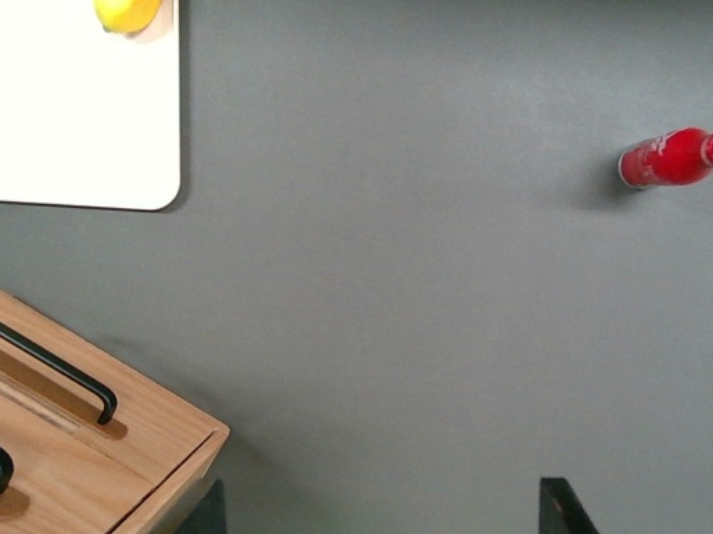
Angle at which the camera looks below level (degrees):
82
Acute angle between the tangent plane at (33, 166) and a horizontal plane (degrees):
1
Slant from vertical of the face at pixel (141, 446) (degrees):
2
